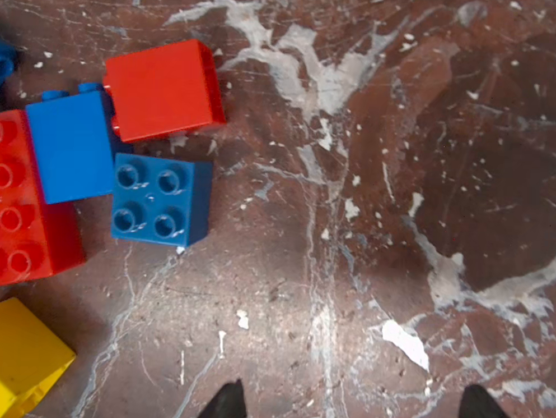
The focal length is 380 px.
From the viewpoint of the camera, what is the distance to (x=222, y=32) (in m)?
0.167

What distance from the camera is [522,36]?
0.452 feet

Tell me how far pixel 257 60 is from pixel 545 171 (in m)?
0.131

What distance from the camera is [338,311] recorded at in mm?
170

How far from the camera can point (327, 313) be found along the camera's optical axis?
6.74 inches

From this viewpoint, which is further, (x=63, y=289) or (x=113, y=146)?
(x=63, y=289)

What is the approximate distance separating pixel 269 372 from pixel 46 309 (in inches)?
4.22

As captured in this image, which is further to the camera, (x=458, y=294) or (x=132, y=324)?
(x=132, y=324)

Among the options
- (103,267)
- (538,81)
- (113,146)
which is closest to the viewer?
(538,81)

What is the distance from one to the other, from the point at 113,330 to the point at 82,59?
11.5 cm

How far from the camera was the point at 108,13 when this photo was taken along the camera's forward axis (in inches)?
6.97

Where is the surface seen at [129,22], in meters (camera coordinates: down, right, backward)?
(-0.076, -0.063, -0.175)

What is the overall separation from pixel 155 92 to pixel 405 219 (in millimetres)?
113

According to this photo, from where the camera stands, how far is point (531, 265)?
14.8 centimetres

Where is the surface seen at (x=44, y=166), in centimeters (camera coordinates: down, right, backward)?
(-1.7, -9.3, -17.5)

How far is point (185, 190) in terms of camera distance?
0.159 meters

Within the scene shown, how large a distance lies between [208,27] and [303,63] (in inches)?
1.73

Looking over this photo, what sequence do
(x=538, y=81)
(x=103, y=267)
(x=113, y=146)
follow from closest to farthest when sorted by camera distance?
(x=538, y=81) < (x=113, y=146) < (x=103, y=267)

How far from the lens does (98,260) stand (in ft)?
0.632

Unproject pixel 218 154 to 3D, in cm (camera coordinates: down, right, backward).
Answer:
(-2.3, -2.5, -17.4)

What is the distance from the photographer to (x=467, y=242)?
15.3cm

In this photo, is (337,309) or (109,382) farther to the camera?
(109,382)

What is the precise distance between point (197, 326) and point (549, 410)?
0.162 metres
